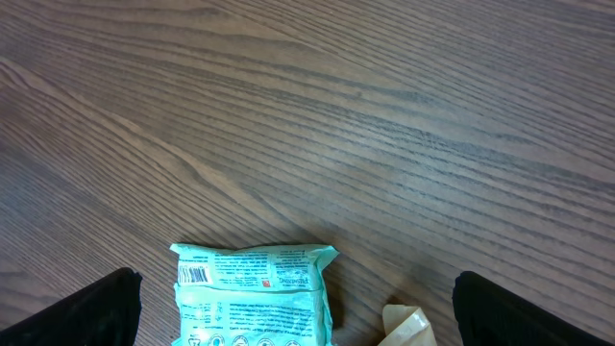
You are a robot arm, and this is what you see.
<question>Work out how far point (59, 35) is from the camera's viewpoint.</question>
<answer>about 28.9 cm</answer>
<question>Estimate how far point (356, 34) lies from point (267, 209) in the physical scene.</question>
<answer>about 15.0 cm</answer>
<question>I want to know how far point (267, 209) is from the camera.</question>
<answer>about 24.0 cm</answer>
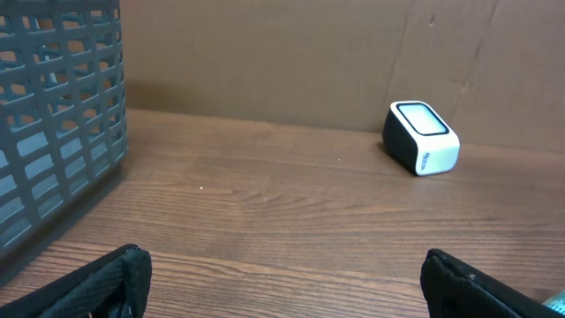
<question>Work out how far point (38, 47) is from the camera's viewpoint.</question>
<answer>about 24.1 cm</answer>
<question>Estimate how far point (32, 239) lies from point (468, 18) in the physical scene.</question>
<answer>about 69.8 cm</answer>
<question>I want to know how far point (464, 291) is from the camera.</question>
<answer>about 7.4 cm</answer>
